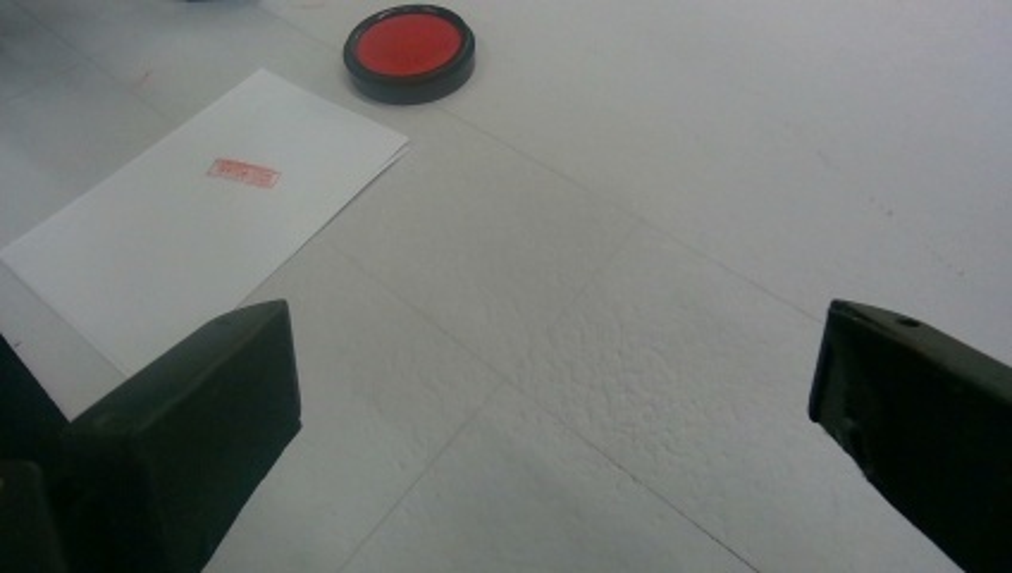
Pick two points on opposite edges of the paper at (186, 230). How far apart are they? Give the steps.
Physical size ≈ 14.9 cm
Opposite edges: (65, 316), (352, 115)
Apparent size = √((352 − 65)² + (316 − 115)²) = 350 px
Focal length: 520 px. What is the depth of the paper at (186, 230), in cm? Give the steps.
Depth = focal length × physical size ÷ apparent size = 520 × 14.9 ÷ 350 = 22.1 cm
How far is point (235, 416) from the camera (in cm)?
7.2
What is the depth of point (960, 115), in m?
0.25
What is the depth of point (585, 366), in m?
0.19
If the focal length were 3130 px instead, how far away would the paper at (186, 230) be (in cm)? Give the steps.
Depth = focal length × physical size ÷ apparent size = 3130 × 14.9 ÷ 350 = 133.2 cm
